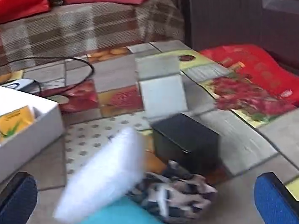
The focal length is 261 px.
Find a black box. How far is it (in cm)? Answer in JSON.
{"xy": [187, 142], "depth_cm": 22.8}
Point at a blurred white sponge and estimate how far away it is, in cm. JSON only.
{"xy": [102, 180], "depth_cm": 16.7}
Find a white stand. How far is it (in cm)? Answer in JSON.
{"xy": [161, 87], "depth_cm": 33.7}
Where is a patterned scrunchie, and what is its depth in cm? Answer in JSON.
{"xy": [174, 196], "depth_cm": 16.8}
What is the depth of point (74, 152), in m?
0.288
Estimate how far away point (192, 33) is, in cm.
75.7
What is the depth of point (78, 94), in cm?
43.6
